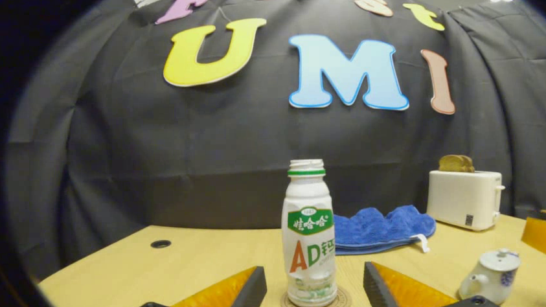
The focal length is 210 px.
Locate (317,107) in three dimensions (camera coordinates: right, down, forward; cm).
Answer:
(12.0, -14.9, 55.8)

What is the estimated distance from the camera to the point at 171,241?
467 millimetres

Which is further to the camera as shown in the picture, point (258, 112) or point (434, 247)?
point (258, 112)

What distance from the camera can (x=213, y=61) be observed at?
603 millimetres

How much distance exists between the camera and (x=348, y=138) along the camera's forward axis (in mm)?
545

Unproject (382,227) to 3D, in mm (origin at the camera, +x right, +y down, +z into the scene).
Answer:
(242, 185, 389)

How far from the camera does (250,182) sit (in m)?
0.56

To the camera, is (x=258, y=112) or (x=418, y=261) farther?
(x=258, y=112)

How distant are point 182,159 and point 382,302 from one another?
0.61 meters

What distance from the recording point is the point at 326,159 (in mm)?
544

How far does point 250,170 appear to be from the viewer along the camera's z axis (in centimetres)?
56.0

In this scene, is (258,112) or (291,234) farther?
(258,112)

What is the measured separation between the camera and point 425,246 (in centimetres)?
29.3

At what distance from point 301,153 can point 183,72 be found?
50.0 cm

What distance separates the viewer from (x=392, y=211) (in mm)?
501

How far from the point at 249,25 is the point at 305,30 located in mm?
200

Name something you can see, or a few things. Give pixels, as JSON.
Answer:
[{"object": "water bottle", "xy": [309, 236]}]

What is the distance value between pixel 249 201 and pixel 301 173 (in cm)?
38.6
